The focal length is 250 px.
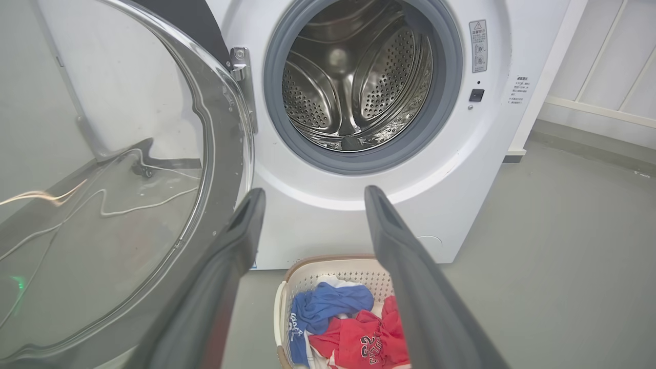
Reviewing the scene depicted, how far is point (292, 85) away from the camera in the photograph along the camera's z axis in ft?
2.546

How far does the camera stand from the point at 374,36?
2.418 feet

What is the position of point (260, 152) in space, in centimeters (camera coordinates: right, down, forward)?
(-12.7, -4.9, 48.4)

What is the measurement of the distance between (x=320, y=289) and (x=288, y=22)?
0.495 m

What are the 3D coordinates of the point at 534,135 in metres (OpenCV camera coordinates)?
(1.269, -0.257, 1.480)

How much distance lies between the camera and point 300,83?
779mm

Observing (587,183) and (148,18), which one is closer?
(148,18)

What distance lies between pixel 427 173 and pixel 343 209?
0.195 metres

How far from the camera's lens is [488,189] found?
0.545 meters

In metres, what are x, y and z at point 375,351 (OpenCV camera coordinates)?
(0.090, 0.313, 0.445)

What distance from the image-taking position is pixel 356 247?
24.52 inches

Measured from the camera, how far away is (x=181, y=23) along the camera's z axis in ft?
0.855

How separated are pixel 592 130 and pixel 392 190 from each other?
6.160 ft

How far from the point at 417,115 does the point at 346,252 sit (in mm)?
365

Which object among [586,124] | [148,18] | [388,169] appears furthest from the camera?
[586,124]

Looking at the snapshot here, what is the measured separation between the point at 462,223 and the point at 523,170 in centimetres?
86.0

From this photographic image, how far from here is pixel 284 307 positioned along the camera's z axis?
1.518ft

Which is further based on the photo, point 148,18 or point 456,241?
point 456,241

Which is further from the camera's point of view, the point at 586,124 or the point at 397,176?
the point at 586,124

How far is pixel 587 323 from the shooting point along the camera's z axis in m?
0.573

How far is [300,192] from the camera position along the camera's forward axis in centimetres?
53.7

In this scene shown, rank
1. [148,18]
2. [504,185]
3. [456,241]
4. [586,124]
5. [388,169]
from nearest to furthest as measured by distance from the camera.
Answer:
[148,18], [388,169], [456,241], [504,185], [586,124]

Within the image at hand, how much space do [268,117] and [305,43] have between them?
0.395 meters
